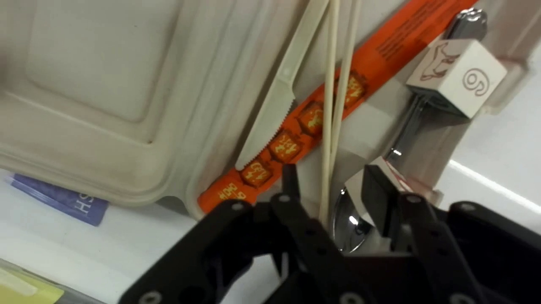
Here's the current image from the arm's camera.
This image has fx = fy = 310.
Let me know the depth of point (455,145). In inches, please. Somewhere near 7.3 inches.
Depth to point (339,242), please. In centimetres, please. It's roughly 22.8 centimetres from the lens.
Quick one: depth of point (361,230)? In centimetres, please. It's roughly 22.0 centimetres from the lens.
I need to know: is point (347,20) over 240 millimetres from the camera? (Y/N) N
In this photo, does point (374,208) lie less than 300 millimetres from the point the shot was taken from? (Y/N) Y
